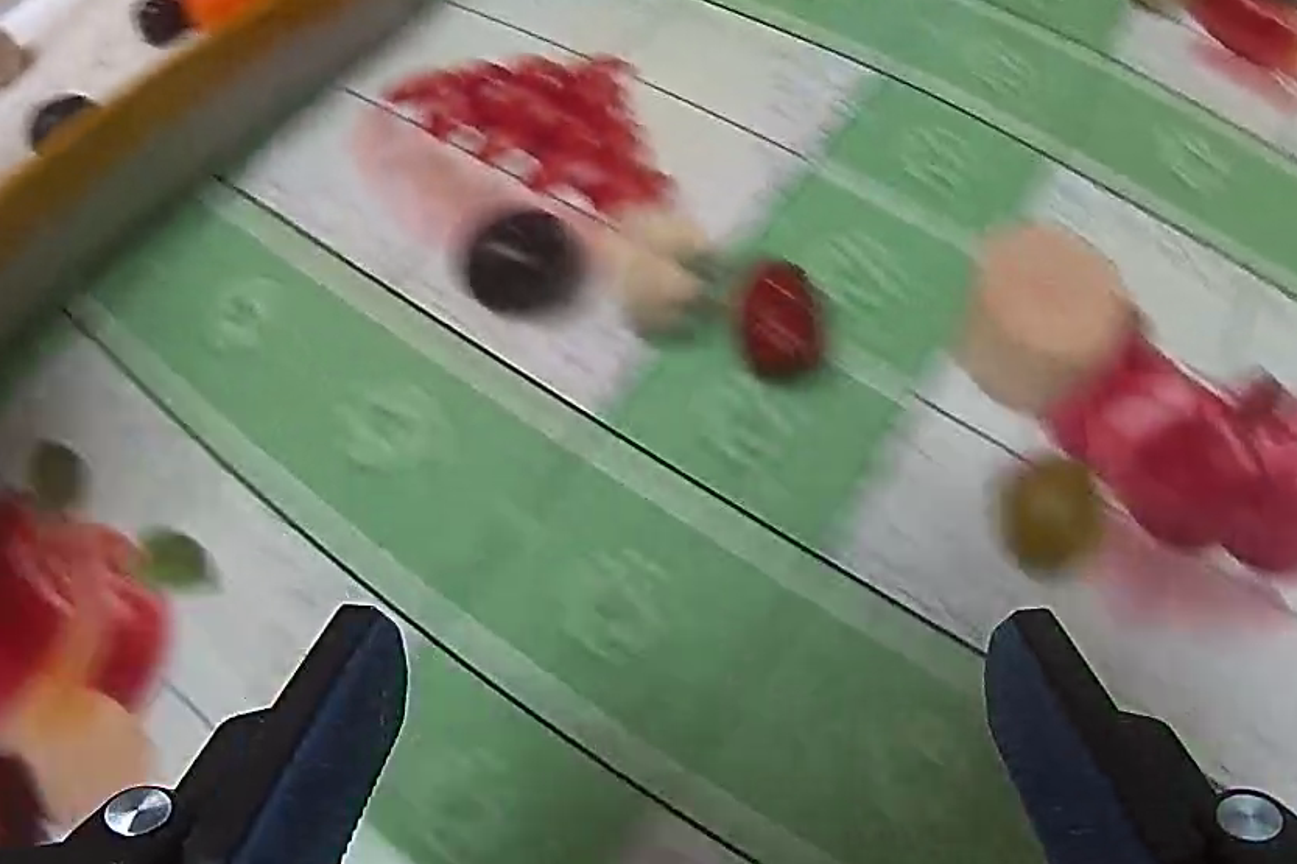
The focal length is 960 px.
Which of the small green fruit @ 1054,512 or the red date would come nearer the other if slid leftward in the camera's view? The small green fruit
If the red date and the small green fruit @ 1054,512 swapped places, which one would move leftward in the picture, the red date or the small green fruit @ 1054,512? The small green fruit
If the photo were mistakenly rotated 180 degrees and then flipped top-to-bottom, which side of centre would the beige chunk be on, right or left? Left
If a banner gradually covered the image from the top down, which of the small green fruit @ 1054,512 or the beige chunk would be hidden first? The beige chunk
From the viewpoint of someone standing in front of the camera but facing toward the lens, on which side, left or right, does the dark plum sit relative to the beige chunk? Right
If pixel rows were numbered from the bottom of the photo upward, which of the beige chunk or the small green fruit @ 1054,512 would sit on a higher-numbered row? The beige chunk
